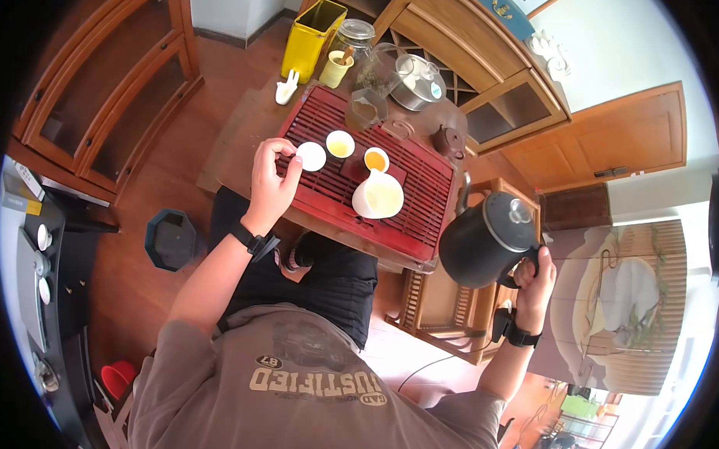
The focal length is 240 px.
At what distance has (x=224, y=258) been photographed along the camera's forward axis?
33.1cm

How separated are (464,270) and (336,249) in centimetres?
32.8

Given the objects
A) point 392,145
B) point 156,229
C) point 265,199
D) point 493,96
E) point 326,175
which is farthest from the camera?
point 493,96

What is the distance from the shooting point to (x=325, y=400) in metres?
0.235

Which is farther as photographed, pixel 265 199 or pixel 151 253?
pixel 151 253

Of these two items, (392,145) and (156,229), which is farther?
(156,229)

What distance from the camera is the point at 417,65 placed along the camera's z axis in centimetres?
54.1

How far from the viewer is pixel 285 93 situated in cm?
46.2

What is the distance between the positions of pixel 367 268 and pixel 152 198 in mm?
1160

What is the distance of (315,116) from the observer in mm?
452

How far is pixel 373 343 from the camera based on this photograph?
121.9 centimetres

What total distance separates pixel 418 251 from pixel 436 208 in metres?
0.117

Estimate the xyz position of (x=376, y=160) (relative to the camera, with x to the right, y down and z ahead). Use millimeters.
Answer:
(32, -122, 446)

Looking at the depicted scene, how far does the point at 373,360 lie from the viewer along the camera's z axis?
117.5 cm

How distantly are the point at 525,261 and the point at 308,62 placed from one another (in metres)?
0.588

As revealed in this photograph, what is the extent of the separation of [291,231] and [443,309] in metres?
0.946

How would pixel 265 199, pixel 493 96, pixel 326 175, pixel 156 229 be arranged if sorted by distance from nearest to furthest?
pixel 265 199
pixel 326 175
pixel 156 229
pixel 493 96

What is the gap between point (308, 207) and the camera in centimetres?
43.7

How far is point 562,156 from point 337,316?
218.4cm

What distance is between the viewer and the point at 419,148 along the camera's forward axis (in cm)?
54.6

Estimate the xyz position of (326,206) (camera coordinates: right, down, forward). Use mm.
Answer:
(-62, -34, 446)

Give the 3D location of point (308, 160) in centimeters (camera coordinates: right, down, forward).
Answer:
(-8.7, -11.0, 39.4)
